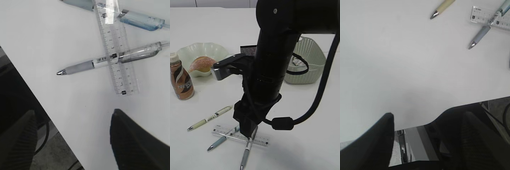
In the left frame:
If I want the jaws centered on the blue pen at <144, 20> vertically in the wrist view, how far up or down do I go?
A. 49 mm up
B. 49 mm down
A

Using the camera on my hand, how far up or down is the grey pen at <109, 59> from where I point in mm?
2 mm up

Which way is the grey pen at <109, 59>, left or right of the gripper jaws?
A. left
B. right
B

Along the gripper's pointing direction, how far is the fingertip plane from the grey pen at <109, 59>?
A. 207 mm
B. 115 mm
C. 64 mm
B

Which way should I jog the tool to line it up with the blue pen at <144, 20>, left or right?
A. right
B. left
A

